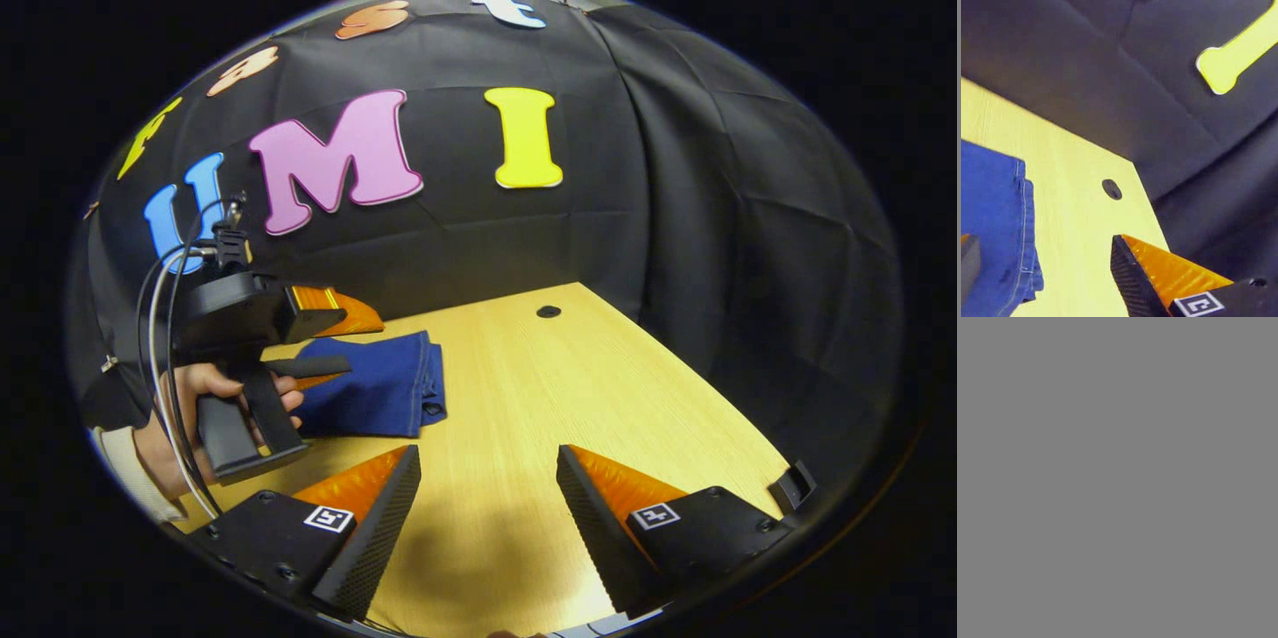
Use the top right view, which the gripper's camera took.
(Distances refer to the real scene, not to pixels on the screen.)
(1) How much is the distance from the point at (981, 74) to the point at (1155, 46)?
Solution: Around 287 mm.
(2) Which of the point at (1155, 46) and the point at (1120, 128) is at the greater distance from the camera?
Solution: The point at (1120, 128).
(3) I want to know how far the point at (1157, 31) is from the camera.
Solution: Around 365 mm.
(4) Depth reading at the point at (1165, 121)?
Solution: Around 576 mm.
(5) What is the range offset of the point at (1232, 183) behind the point at (1140, 148)?
Solution: Around 118 mm.
